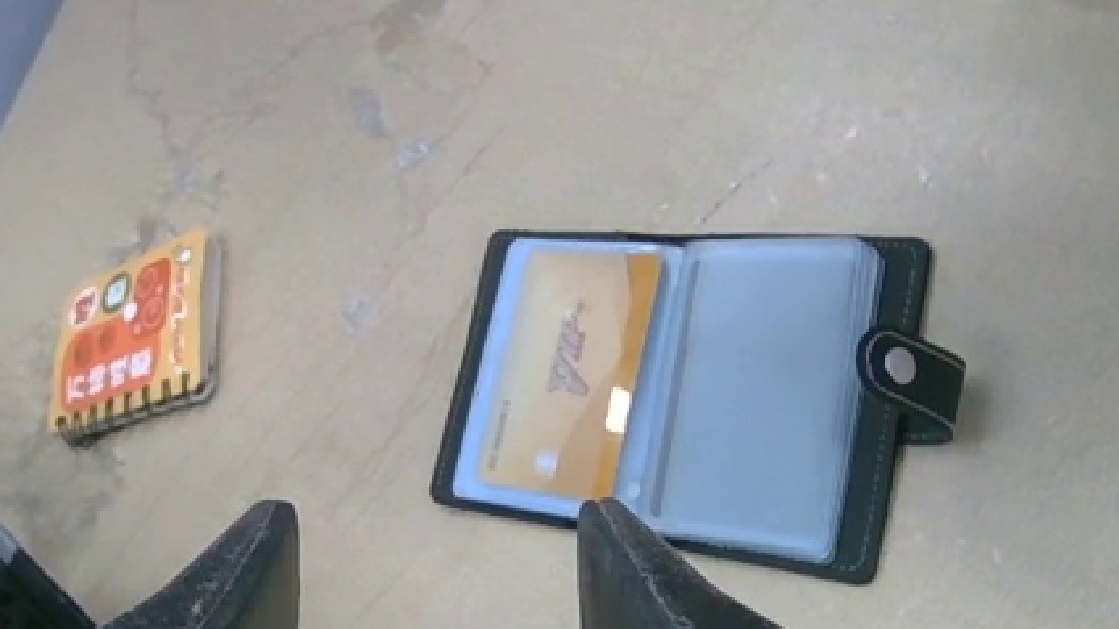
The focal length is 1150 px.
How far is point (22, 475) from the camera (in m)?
0.577
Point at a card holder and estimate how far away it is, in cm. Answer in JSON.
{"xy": [896, 406], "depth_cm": 32.6}
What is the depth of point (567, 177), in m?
0.424
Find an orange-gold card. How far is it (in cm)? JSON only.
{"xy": [562, 401], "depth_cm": 38.9}
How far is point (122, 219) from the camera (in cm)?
58.3
